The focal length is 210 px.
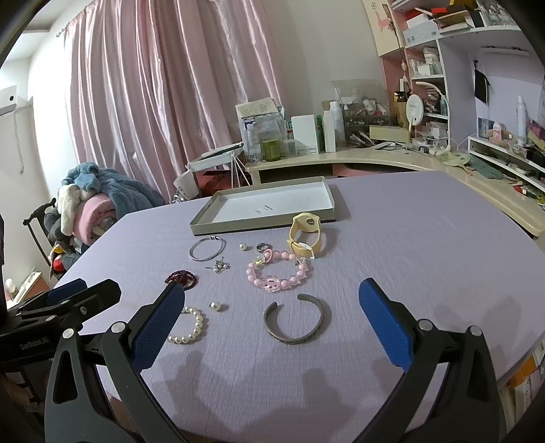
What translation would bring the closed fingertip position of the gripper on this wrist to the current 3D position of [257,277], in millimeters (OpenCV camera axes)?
(-22, 43, 162)

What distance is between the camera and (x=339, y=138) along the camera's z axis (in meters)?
1.04

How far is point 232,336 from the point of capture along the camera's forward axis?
0.695 feet

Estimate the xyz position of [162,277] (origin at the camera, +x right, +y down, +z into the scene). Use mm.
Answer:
(-192, 97, 325)

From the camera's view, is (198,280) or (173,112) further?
(173,112)

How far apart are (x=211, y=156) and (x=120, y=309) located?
2.526ft

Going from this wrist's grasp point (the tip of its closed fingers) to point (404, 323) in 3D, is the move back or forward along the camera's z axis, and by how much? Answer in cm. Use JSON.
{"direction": "back", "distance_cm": 6.4}

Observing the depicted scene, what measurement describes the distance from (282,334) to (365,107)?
121.9cm

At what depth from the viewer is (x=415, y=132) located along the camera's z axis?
83.8 cm

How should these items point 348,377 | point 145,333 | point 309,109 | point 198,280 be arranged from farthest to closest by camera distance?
point 309,109
point 198,280
point 348,377
point 145,333

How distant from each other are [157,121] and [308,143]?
929 mm

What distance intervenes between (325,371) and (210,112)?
4.073 feet

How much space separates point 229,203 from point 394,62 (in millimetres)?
1368

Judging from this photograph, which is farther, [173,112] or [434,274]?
[173,112]

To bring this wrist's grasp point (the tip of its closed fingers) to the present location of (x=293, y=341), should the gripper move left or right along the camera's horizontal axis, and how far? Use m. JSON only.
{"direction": "right", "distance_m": 0.021}

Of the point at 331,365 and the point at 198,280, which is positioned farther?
the point at 198,280

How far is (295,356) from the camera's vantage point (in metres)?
0.18

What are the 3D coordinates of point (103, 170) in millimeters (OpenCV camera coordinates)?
(-1079, -325, 994)

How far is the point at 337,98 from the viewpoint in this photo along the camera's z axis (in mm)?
1028

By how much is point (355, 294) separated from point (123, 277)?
1.374 feet

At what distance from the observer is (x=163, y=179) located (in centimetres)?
123.6

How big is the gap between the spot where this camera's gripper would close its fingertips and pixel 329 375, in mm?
121

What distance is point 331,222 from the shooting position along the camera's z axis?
1.253ft

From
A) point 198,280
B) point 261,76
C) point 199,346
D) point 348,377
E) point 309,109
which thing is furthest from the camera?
point 309,109

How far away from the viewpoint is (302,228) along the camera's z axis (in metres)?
0.36

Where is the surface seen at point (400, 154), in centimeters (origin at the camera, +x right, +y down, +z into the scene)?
(57.2, -30.0, 77.4)

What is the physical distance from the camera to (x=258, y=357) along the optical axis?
18.4 cm
